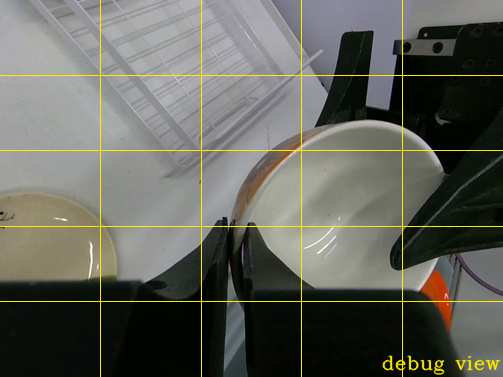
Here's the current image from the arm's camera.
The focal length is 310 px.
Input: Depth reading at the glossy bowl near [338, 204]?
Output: 0.186 m
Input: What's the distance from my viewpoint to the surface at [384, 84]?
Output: 0.650 m
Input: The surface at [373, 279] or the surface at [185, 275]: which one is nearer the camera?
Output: the surface at [185, 275]
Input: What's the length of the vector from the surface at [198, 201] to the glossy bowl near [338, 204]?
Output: 0.267 m
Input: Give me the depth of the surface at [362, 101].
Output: 0.208 m
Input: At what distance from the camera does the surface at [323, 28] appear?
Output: 0.643 m
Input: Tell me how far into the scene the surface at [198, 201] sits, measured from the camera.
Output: 0.422 m
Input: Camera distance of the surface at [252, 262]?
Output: 0.092 m
